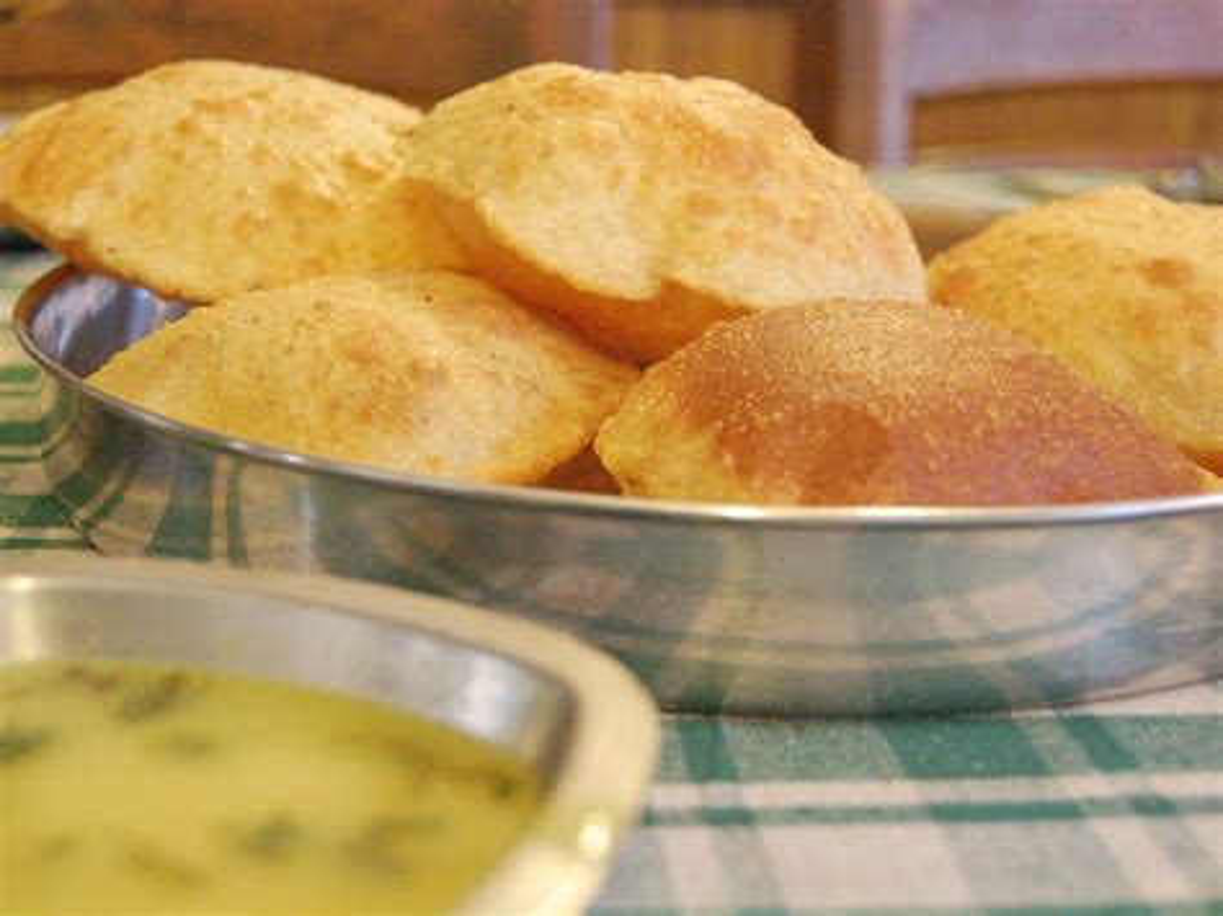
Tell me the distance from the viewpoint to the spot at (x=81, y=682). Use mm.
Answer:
453 millimeters
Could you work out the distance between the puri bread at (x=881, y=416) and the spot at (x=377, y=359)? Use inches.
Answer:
4.4 inches
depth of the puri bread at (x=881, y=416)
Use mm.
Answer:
524 millimeters
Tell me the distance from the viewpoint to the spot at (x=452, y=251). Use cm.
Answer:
64.2 centimeters
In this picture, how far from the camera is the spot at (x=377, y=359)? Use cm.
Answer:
57.0 centimeters
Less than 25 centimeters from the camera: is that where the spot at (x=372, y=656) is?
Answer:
no
